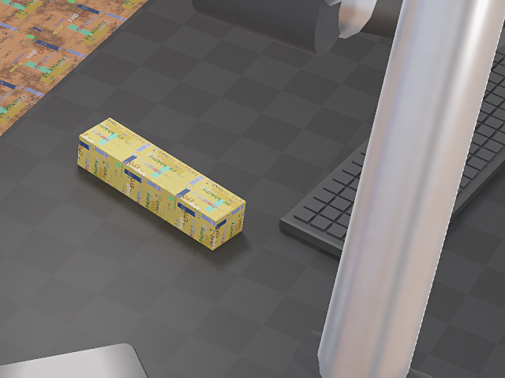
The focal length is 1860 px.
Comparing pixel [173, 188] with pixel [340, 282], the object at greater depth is pixel [173, 188].
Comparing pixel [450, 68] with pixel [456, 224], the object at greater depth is pixel [456, 224].
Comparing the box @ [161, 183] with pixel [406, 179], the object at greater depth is the box @ [161, 183].
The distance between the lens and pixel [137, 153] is 185 centimetres.
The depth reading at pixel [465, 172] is 192 centimetres.
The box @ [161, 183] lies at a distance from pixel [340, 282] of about 45 centimetres.
